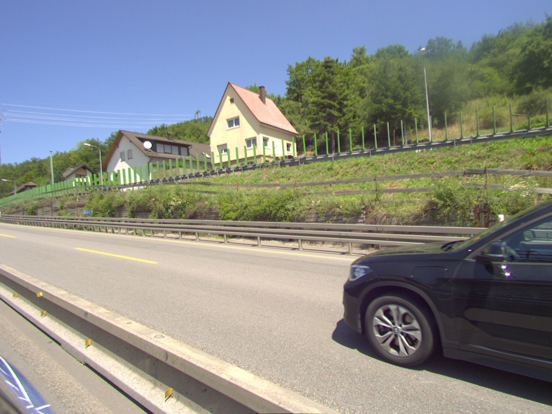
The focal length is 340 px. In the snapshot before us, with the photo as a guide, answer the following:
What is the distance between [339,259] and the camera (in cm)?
954

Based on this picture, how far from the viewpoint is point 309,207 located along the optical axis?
45.5 feet

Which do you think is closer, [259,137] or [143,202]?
[143,202]

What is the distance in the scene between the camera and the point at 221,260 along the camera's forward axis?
9.86 m

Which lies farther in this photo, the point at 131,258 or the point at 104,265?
the point at 131,258

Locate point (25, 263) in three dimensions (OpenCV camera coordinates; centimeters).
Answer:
(-721, 157, 1017)

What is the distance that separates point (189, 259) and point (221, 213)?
6.57 metres

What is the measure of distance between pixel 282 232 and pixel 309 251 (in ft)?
3.96

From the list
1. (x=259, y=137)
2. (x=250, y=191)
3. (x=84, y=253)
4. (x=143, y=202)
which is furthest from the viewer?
(x=259, y=137)

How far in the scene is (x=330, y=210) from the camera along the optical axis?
518 inches

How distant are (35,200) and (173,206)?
27071 millimetres

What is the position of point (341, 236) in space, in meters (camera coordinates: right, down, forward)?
(2.03, 0.89, 10.51)

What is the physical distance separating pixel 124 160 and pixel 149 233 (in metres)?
34.5

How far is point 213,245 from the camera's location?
1402 centimetres

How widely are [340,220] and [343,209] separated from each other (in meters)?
0.55

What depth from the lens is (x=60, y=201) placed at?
31.4 meters

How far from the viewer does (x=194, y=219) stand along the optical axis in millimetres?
18699

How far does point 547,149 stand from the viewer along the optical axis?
13514 mm

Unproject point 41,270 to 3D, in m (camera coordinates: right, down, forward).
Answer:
(-5.79, 1.54, 8.75)

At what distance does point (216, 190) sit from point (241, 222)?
6.72m

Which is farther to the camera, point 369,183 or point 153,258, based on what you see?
point 369,183

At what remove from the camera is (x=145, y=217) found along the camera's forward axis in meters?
22.0

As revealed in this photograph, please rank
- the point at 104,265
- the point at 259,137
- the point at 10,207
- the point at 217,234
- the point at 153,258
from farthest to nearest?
1. the point at 10,207
2. the point at 259,137
3. the point at 217,234
4. the point at 153,258
5. the point at 104,265
